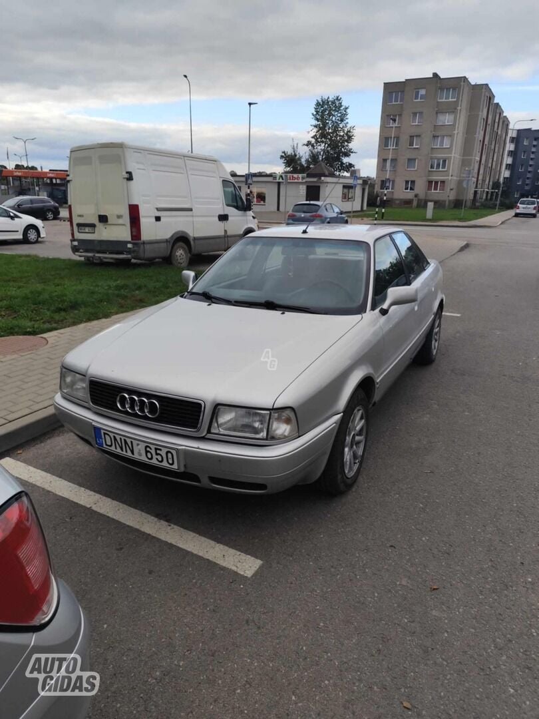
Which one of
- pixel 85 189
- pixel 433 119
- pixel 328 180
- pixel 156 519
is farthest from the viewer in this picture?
pixel 433 119

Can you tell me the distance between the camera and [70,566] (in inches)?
103

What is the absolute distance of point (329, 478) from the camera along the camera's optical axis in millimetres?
3070

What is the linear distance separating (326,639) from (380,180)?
236 ft

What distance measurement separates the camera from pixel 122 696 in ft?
6.38

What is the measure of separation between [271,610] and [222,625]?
0.24 meters

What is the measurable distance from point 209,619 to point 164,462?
0.79m

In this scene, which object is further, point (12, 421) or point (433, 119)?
point (433, 119)

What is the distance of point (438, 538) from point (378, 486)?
1.95ft

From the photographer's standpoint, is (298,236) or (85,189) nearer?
(298,236)

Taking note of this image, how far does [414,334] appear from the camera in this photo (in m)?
4.66

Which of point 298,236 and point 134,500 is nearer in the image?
point 134,500

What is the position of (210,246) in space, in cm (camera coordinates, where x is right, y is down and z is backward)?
(-151, -289, -1282)

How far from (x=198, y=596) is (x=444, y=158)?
71015 millimetres

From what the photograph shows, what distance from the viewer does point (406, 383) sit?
5246 mm

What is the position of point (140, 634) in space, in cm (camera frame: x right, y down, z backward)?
(-57, 122, -222)

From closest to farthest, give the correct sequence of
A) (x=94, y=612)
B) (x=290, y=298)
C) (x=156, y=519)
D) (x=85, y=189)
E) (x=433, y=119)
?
(x=94, y=612)
(x=156, y=519)
(x=290, y=298)
(x=85, y=189)
(x=433, y=119)

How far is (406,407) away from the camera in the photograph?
183 inches

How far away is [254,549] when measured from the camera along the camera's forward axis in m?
2.75

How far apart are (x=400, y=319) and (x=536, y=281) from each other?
943 centimetres

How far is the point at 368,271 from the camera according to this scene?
12.6ft

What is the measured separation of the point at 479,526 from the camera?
295 cm

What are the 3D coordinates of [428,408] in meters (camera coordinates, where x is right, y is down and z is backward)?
(1.47, 0.45, -4.63)
